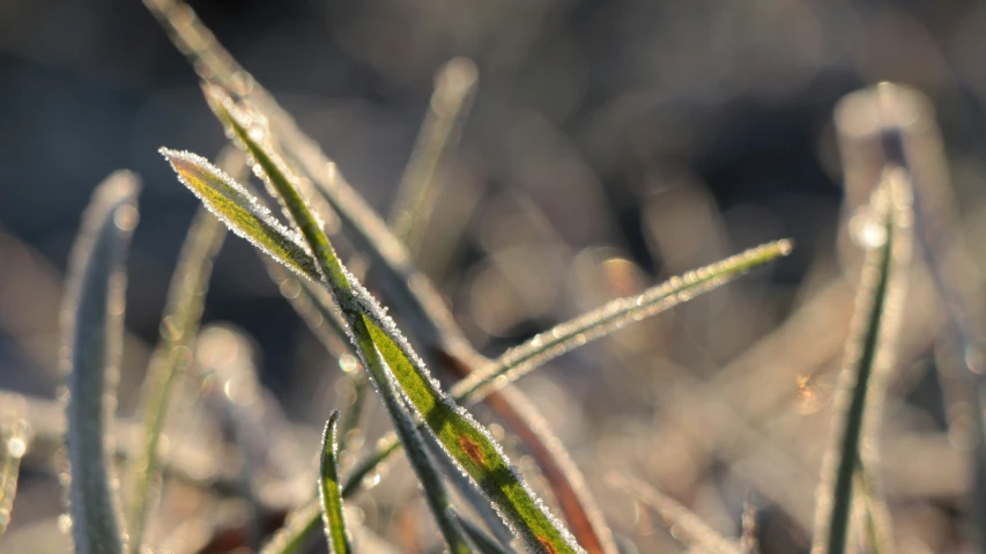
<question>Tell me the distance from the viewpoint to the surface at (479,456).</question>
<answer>The depth at the surface at (479,456) is 9.3cm.</answer>
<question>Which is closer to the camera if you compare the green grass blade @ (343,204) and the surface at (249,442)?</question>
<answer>For the green grass blade @ (343,204) versus the surface at (249,442), closer to the camera is the green grass blade @ (343,204).</answer>
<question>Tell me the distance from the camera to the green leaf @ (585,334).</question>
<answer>The z-distance from the camera to the green leaf @ (585,334) is 10.6cm.</answer>
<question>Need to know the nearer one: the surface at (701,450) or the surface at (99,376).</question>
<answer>Between the surface at (701,450) and the surface at (99,376), the one that comes first in depth is the surface at (99,376).</answer>
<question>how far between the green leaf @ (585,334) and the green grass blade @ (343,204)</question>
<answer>distance from the green leaf @ (585,334) to the green grass blade @ (343,204) is roughly 2.8cm</answer>
